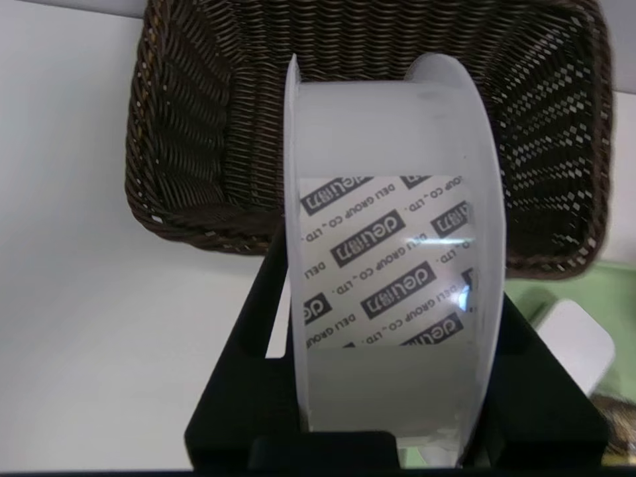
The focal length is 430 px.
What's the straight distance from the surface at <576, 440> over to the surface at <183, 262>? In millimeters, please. Somewhere around 322 millimeters.
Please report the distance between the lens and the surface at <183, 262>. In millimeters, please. 350 millimeters from the camera.
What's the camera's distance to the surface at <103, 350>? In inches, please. Around 13.2 inches.
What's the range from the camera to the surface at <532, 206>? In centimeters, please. Close to 31.8 centimeters.
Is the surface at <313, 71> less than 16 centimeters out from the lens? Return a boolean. false
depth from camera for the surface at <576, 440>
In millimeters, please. About 65 millimeters from the camera.
